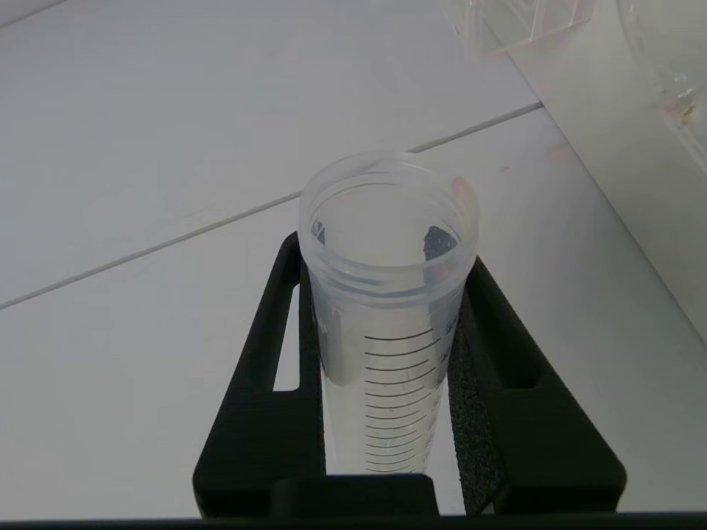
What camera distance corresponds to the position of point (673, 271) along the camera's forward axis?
31.6 cm

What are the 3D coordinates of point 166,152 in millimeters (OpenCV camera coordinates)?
(-176, -106, 438)

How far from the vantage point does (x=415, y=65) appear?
1.400 feet

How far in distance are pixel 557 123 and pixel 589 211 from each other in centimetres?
8.7

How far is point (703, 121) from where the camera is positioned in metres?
0.25

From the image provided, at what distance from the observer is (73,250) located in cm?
41.3

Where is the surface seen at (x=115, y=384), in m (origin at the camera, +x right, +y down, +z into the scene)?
(-0.182, 0.091, 0.356)

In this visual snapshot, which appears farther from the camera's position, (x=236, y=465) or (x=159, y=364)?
(x=159, y=364)

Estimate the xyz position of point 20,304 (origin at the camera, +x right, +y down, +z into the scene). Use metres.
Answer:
(-0.289, 0.034, 0.400)

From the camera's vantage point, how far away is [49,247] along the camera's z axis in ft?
1.38

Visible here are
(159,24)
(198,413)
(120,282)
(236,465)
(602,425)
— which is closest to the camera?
(236,465)

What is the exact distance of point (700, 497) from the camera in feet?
0.87

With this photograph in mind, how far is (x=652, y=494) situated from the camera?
26.9 centimetres

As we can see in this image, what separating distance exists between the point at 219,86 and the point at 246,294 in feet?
0.74

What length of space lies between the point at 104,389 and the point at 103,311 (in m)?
0.07

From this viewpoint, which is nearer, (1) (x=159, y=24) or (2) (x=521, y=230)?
(2) (x=521, y=230)

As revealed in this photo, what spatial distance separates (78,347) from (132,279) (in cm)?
6.7

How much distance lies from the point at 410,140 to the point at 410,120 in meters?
0.02

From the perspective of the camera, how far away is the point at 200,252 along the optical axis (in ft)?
1.27

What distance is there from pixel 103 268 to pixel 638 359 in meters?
0.41

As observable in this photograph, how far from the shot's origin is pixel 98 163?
44.8 cm

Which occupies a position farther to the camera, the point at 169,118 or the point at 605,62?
the point at 169,118

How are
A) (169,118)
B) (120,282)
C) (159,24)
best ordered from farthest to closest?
1. (159,24)
2. (169,118)
3. (120,282)
